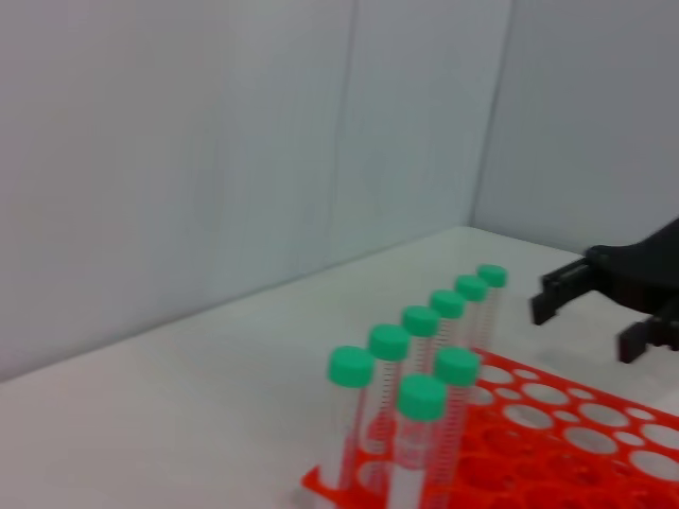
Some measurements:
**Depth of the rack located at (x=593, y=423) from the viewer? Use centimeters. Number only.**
39.4

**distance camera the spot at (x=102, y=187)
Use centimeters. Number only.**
48.4

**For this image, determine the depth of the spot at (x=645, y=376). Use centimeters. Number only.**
58.0

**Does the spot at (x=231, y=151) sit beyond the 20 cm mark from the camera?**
yes

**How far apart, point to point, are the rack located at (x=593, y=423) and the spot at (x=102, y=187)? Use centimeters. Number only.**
37.4

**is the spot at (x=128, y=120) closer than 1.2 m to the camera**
yes

